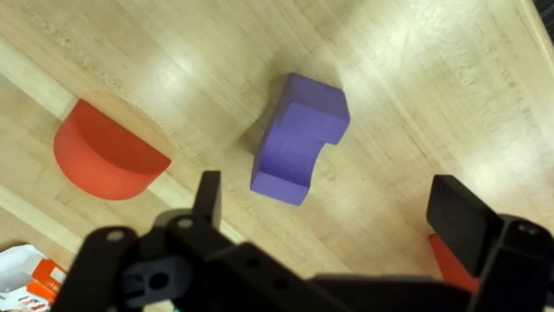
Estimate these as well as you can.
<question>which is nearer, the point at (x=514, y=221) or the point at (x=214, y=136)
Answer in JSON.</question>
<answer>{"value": "point at (x=514, y=221)"}</answer>
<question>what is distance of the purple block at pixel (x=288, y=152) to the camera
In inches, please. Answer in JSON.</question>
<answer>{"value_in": 9.6}</answer>
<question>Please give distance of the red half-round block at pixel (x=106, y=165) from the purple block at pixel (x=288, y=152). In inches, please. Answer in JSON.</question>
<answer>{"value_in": 4.8}</answer>
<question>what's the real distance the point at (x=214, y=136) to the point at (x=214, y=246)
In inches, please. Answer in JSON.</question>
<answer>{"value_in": 7.2}</answer>
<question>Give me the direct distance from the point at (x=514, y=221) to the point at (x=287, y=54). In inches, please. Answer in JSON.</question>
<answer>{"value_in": 6.2}</answer>
